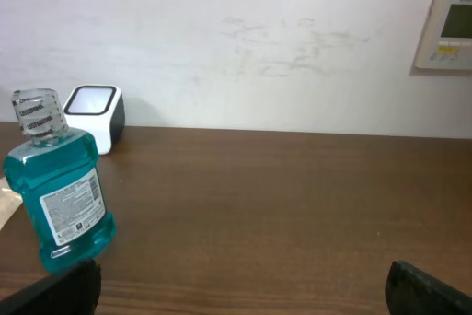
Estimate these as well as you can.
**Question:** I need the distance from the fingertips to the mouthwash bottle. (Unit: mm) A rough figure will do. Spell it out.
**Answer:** two hundred twenty-three millimetres

